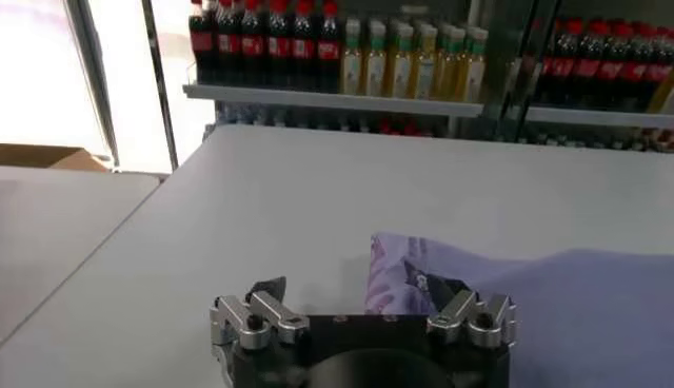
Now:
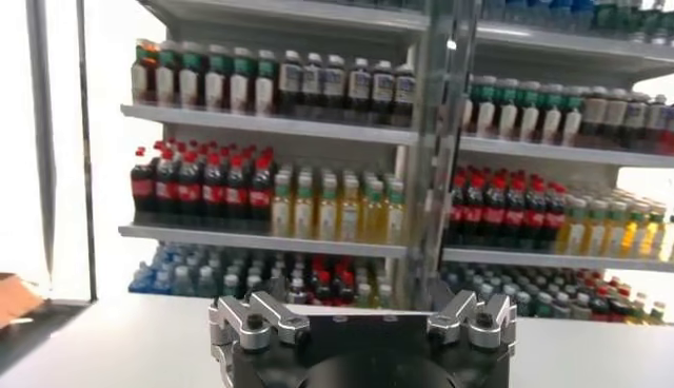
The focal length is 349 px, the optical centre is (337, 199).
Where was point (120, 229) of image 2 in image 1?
[185, 89]
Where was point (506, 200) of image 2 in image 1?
[604, 50]
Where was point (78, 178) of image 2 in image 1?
[120, 46]
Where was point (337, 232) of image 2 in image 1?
[411, 88]
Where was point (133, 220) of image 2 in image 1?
[196, 79]
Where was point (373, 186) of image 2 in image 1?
[452, 34]
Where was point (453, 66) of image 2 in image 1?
out of view
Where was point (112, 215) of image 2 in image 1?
hidden
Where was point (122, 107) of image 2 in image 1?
out of view
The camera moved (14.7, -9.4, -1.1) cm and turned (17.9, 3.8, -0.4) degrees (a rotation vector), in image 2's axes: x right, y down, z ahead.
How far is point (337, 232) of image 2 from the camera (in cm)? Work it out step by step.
Match in image 1: (411, 88)
Lens distortion: small
Corrected for the turn = (411, 88) rotated by (-17.9, -3.8, 0.4) degrees = (384, 202)
Disparity in x = 384 - 337 = 47 px
Pixels from centre = 384 - 337 = 47 px
Depth = (focal length * move right - pixels from centre * move ahead) / disparity = (349 * 14.7 - 47 * (-1.1)) / 47 = (5130.3 - (-51.7)) / 47 = 5182 / 47 = 110.3 cm
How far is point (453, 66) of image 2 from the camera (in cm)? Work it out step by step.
Match in image 1: out of view, so can't triangulate
Estimated depth ≈ 92.5 cm
